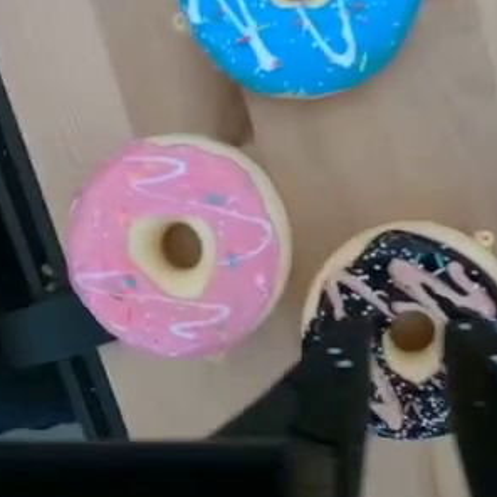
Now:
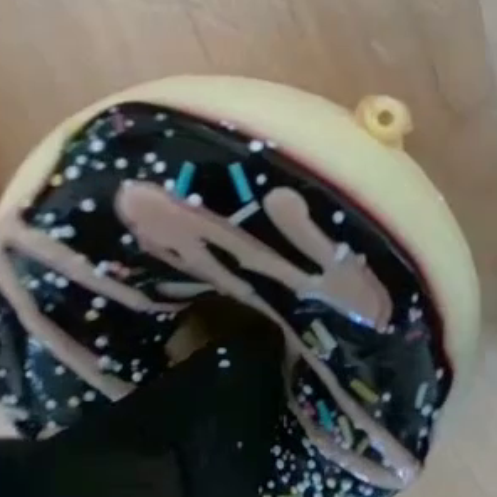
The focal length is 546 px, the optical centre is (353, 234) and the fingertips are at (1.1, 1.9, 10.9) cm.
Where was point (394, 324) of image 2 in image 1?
[496, 317]
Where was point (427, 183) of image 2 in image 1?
out of view
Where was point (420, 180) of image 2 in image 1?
out of view
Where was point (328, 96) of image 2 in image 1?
[456, 231]
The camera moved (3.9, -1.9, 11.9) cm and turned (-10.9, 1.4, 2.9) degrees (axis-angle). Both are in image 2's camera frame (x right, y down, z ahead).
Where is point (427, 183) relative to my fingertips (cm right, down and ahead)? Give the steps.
Match in image 1: out of view, so can't triangulate
Depth ≈ 9.1 cm
Right of the camera = (x - centre x) × depth / focal length = (427 - 353) × 9.1 / 546 = 1.2 cm
Down from the camera = (y - centre y) × depth / focal length = (183 - 234) × 9.1 / 546 = -0.8 cm
From the fingertips = (right, down, depth) - fingertips = (1.2, -0.8, 9.1) - (1.1, 1.9, 10.9) = (0.1, -2.7, -1.8) cm
Between the fingers? no
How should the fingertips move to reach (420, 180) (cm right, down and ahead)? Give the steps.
Match in image 1: out of view, so can't triangulate
Depth ≈ 8.9 cm
Right of the camera = (x - centre x) × depth / focal length = (420 - 353) × 8.9 / 546 = 1.1 cm
Down from the camera = (y - centre y) × depth / focal length = (180 - 234) × 8.9 / 546 = -0.9 cm
From the fingertips = (right, down, depth) - fingertips = (1.1, -0.9, 8.9) - (1.1, 1.9, 10.9) = (0.0, -2.8, -2.0) cm
Between the fingers? no
